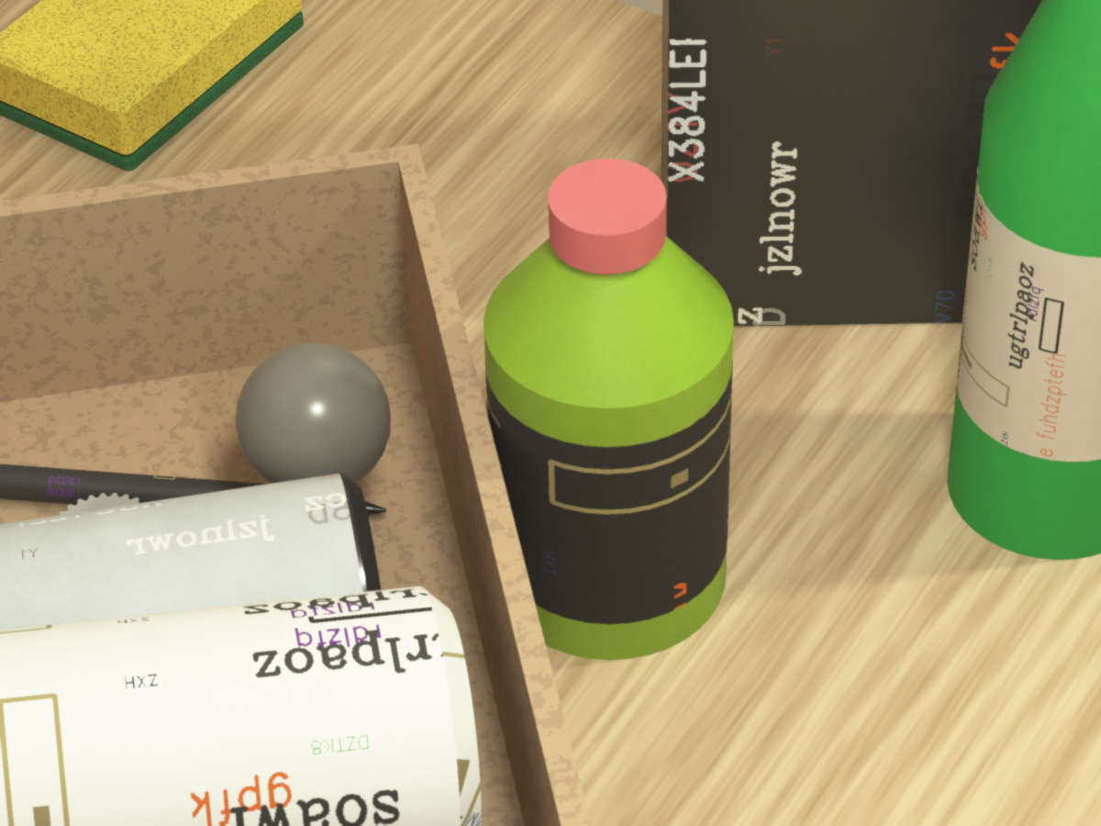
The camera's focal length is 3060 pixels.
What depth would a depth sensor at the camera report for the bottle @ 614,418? 78.5 cm
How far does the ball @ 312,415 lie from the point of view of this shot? 82.4 cm
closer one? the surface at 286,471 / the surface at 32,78 the surface at 286,471
